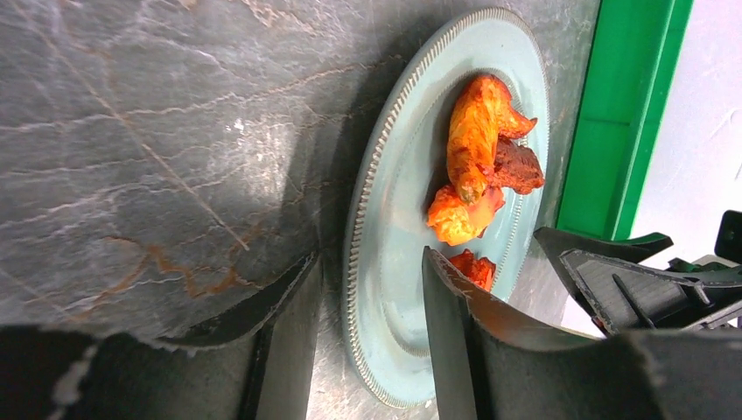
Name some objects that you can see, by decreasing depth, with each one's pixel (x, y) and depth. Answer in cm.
green plastic tray: [636, 46]; 36.5 cm
orange chicken piece: [454, 222]; 18.9 cm
light blue oval plate: [403, 167]; 17.2 cm

